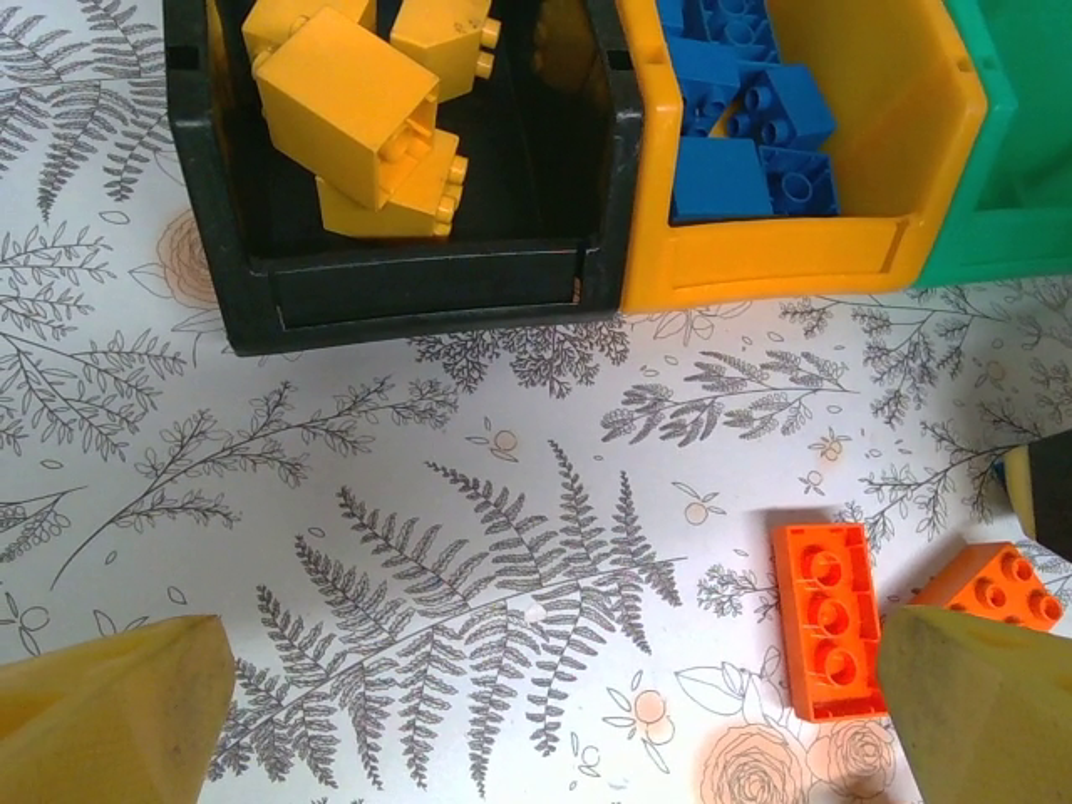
Which is nearer to bumping into the top border of the picture: the blue lego @ (x=788, y=113) or the orange brick @ (x=821, y=560)?
A. the blue lego
B. the orange brick
Answer:
A
With x increasing toward the image's left edge, which of the yellow-orange lego @ (x=352, y=104) or the blue lego @ (x=788, y=113) has the smaller x?
A. the yellow-orange lego
B. the blue lego
Answer:
B
If I put my fingers on the right side of the yellow-orange lego @ (x=352, y=104), from the camera's view, are they between the yellow-orange lego @ (x=352, y=104) and the blue lego @ (x=788, y=113)?
A. no
B. yes
Answer:
B
To tow the orange brick @ (x=821, y=560) further from the centre of the photo, which side of it should the rope be tied to, left or right?
A. left
B. right
Answer:
B
If the photo is cropped starting at the upper edge, would the blue lego @ (x=788, y=113) be removed before the orange brick @ (x=821, y=560)?
A. yes
B. no
Answer:
A
